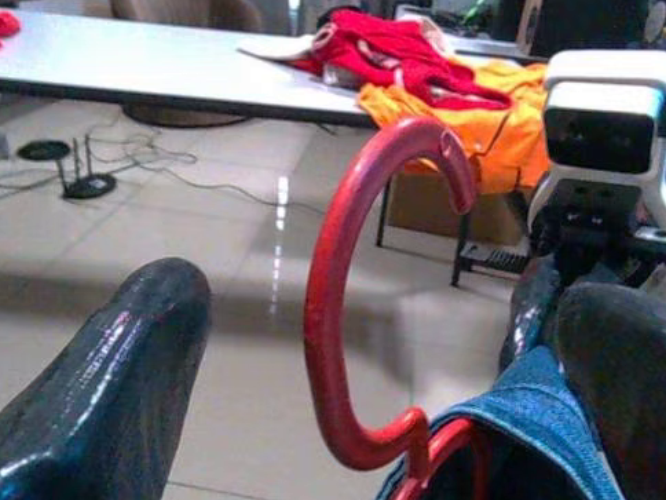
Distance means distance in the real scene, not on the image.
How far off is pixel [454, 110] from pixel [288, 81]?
About 30.4 centimeters.
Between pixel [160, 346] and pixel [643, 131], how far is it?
About 20.0 centimeters.
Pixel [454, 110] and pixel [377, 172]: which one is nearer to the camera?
Pixel [377, 172].
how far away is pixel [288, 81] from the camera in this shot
About 100.7 centimeters.
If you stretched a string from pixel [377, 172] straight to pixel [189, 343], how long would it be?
About 4.6 centimeters.
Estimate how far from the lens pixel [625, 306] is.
About 8.3 centimeters.
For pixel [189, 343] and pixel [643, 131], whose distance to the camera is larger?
Pixel [643, 131].
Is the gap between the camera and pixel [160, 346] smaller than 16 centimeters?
Yes.
